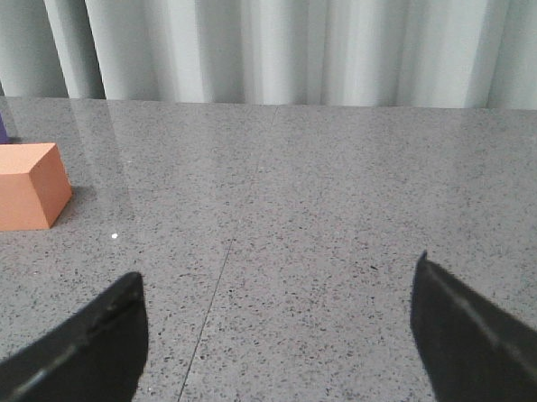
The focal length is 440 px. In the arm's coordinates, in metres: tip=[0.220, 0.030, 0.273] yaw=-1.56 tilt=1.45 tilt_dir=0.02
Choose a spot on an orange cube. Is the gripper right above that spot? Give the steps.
Orange cube: at (27, 187)
Spot straight below the gripper: below the image
Error right in the image ≈ -0.226 m
Error up in the image ≈ 0.259 m
Image right, in the arm's axes = (cos(yaw), sin(yaw)) = (cos(-1.56), sin(-1.56)) = (0.011, -1.000)
Image up, in the arm's axes = (-sin(yaw), cos(yaw)) = (1.000, 0.011)
Move = error right × image right + error up × image up = -0.226 × (0.011, -1.000) + 0.259 × (1.000, 0.011) = (0.257, 0.229) m
New position = tip + move = (0.220, 0.030) + (0.257, 0.229) = (0.477, 0.259) m
Distance to move = √(0.257² + 0.229²) = 0.344 m
Lined up (within 0.02 m)? 0.344 ≥ 0.02, so no
